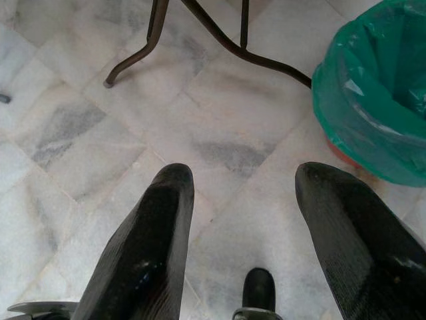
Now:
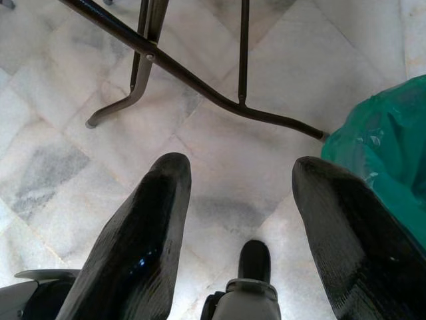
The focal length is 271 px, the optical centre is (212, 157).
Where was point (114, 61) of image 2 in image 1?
[131, 33]
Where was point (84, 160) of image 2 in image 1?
[100, 115]
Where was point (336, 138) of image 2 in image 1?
[323, 61]
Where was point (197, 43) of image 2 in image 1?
hidden
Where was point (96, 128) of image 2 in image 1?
[112, 88]
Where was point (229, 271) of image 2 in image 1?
[231, 205]
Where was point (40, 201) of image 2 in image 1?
[58, 151]
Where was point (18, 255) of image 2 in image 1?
[36, 198]
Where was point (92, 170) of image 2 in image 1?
[107, 123]
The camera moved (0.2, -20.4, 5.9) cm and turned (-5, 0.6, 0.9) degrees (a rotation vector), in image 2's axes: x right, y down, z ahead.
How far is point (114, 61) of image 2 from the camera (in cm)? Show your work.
Same point in image 1: (131, 33)
Lens distortion: small
Corrected for the turn = (131, 33) rotated by (5, -0.6, -0.9) degrees = (122, 4)
Disparity in y = 4 - 61 = -57 px
Pixels from centre = 4 - 157 = -153 px
Depth = (focal length * move down - pixels from centre * move ahead) / disparity = (271 * (-20.4) - (-153) * 5.9) / (-57) = (-5528.4 - (-902.7)) / (-57) = -4625.7 / (-57) = 81.2 cm
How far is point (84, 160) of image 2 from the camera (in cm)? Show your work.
Same point in image 1: (100, 115)
Lens distortion: small
Corrected for the turn = (100, 115) rotated by (5, -0.6, -0.9) degrees = (94, 92)
Disparity in y = 92 - 160 = -68 px
Pixels from centre = 92 - 157 = -65 px
Depth = (focal length * move down - pixels from centre * move ahead) / disparity = (271 * (-20.4) - (-65) * 5.9) / (-68) = (-5528.4 - (-383.5)) / (-68) = -5144.9 / (-68) = 75.7 cm
